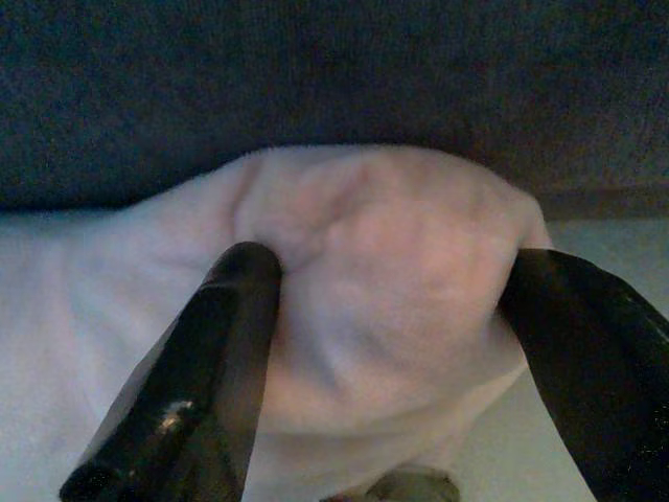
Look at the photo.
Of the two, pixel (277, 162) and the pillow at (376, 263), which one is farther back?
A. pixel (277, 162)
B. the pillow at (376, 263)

A

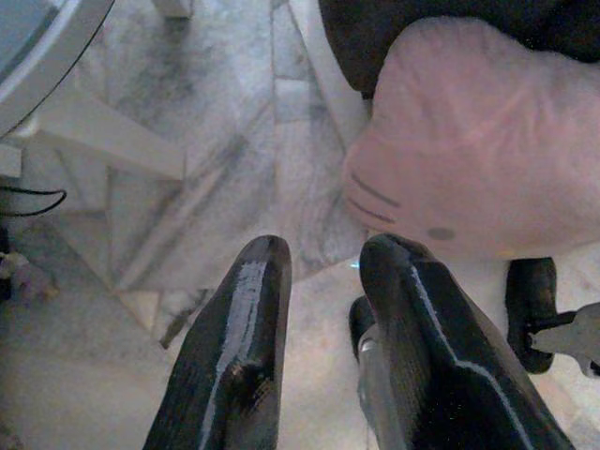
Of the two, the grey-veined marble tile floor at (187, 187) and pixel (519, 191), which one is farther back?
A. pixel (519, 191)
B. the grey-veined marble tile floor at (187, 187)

B

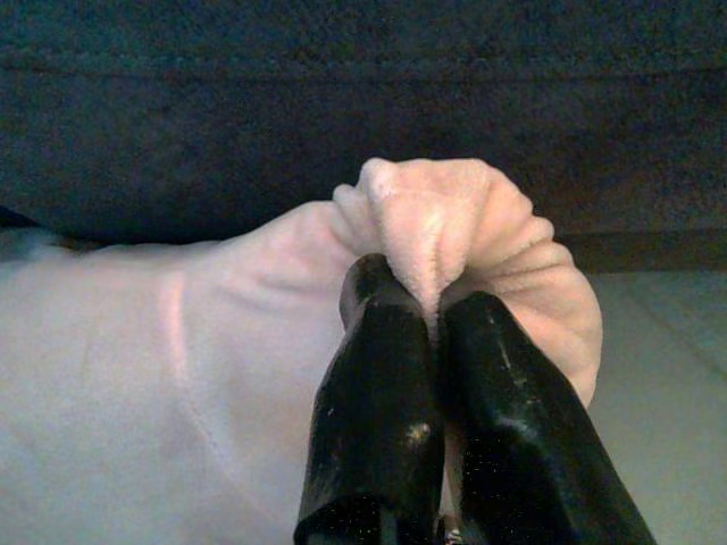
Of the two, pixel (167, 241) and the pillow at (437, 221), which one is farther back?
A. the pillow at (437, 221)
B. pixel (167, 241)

B

